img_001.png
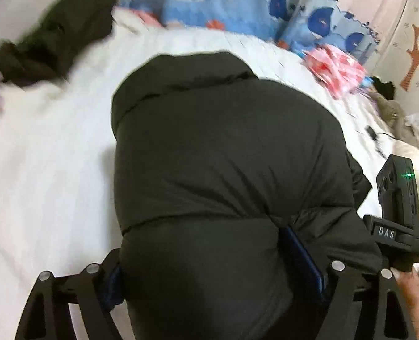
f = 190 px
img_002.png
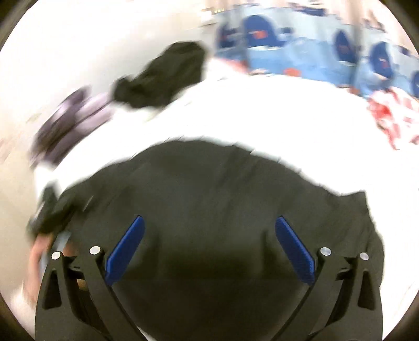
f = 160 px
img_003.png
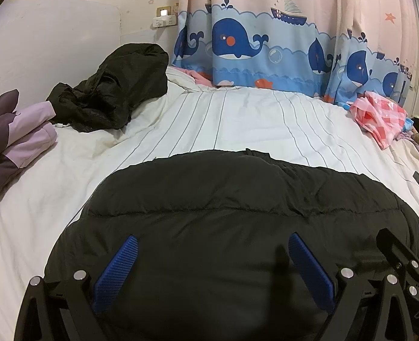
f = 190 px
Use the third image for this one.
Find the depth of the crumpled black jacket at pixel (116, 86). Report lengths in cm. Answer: I'd estimate 47.2cm.
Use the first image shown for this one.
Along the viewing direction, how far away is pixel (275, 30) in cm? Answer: Estimated at 78.3cm.
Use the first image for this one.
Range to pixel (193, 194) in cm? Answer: 8.5cm or so.
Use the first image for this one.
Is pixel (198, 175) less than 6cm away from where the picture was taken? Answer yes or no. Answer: no
